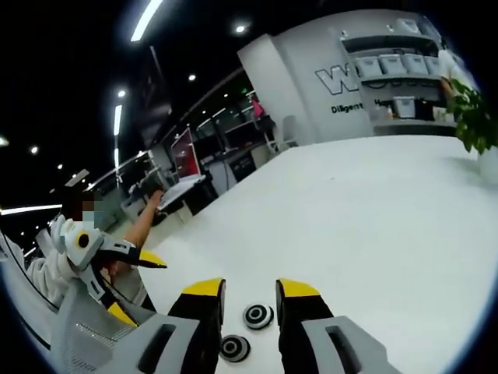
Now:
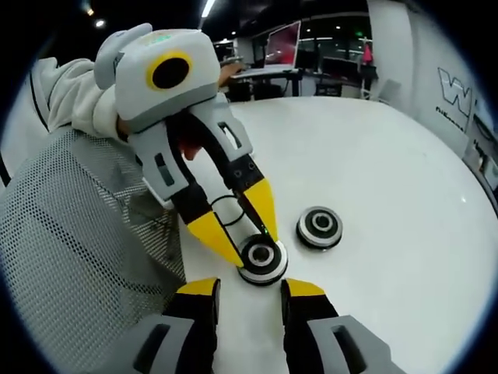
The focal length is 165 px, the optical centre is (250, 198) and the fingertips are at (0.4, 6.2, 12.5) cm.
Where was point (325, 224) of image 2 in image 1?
[258, 313]
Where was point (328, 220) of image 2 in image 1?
[259, 310]
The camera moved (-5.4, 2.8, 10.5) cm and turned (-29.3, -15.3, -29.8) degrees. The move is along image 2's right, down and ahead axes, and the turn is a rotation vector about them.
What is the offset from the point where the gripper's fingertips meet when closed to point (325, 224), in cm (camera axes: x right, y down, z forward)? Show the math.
In image 1: (258, 313)
Lens distortion: too large to triangulate
Depth by eye ≈ 13.4 cm
Right of the camera ≈ 6.6 cm
Down from the camera ≈ 2.4 cm
Offset = (right, down, depth) - fingertips = (6.6, 2.4, 13.4) - (0.4, 6.2, 12.5) = (6.2, -3.8, 0.9) cm
Between the fingers? no
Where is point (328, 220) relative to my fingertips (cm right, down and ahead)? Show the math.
In image 1: (259, 310)
Lens distortion: too large to triangulate
Depth by eye ≈ 13.4 cm
Right of the camera ≈ 6.9 cm
Down from the camera ≈ 2.0 cm
Offset = (right, down, depth) - fingertips = (6.9, 2.0, 13.4) - (0.4, 6.2, 12.5) = (6.5, -4.2, 0.9) cm
Between the fingers? no
